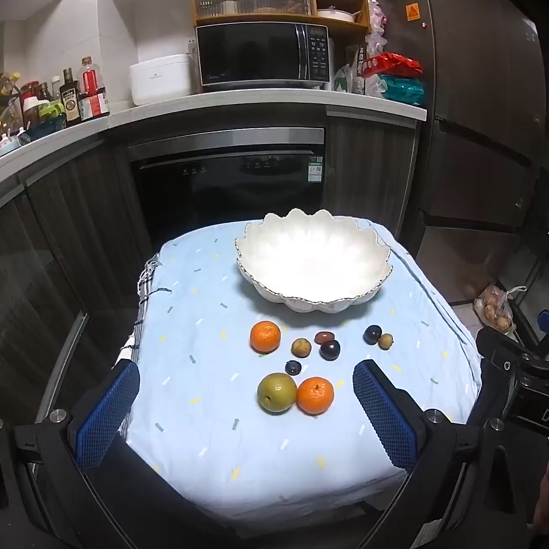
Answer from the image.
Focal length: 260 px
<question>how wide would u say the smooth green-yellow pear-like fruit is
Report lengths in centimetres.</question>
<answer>Approximately 4.7 cm</answer>
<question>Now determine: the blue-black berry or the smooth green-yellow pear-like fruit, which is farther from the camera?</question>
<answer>The blue-black berry</answer>
